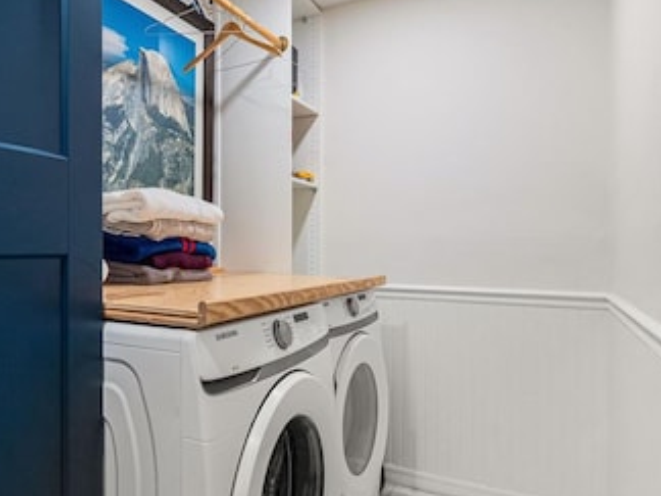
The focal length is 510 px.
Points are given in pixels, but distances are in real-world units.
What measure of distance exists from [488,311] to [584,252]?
41 cm

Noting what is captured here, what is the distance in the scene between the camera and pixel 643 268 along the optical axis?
146cm

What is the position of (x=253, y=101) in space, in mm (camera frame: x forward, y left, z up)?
(2241, 360, 649)

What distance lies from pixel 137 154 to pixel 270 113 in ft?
2.09

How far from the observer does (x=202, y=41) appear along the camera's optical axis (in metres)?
2.20

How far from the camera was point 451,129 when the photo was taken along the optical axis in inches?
92.7

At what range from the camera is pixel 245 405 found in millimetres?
1018

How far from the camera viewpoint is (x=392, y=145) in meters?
2.44

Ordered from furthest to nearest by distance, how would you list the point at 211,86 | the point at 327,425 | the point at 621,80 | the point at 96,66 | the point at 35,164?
1. the point at 211,86
2. the point at 621,80
3. the point at 327,425
4. the point at 96,66
5. the point at 35,164

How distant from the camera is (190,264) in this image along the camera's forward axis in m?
1.61

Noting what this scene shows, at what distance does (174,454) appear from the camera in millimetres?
905

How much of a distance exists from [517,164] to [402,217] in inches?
19.4

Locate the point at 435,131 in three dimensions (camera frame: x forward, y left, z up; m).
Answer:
(2.38, -0.42, 0.51)

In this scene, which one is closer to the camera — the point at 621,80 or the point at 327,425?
the point at 327,425

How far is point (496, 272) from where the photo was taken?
90.9 inches

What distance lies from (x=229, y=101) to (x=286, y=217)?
23.5 inches

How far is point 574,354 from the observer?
2.21 meters

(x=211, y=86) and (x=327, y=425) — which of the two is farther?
(x=211, y=86)

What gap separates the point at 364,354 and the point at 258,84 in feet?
4.08

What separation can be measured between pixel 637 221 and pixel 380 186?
3.63ft

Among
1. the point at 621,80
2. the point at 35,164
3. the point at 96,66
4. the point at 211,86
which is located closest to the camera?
the point at 35,164

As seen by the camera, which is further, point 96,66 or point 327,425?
point 327,425

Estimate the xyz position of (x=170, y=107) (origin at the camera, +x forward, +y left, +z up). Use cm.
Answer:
(199, 66, 57)
